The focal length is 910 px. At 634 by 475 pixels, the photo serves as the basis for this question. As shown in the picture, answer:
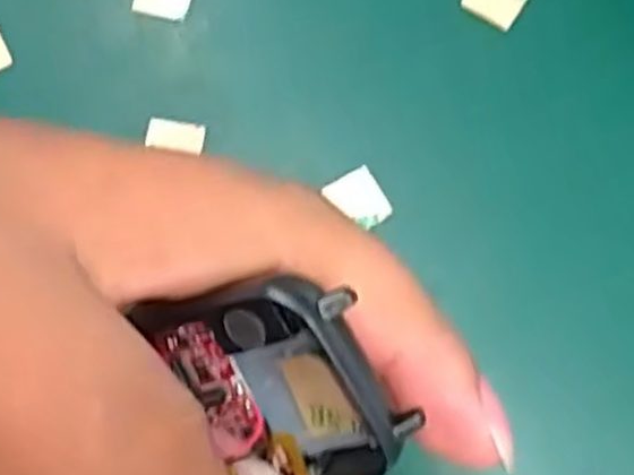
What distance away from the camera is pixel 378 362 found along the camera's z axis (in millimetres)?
142

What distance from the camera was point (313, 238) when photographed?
14.0 cm

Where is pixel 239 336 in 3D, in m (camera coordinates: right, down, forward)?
(-0.012, 0.015, 0.143)

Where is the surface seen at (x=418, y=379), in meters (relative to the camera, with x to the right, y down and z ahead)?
(0.016, 0.022, 0.143)

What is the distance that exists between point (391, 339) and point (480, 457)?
25mm

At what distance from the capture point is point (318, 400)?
0.151m

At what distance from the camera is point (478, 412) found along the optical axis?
14.5 cm

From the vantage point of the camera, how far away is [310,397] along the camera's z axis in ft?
0.496

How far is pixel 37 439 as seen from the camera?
0.375 ft

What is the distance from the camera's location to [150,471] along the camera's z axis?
0.388 ft

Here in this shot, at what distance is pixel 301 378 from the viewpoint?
0.151 m

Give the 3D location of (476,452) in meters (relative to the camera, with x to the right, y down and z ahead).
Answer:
(0.026, 0.035, 0.146)

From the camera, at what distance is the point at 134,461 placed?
117mm
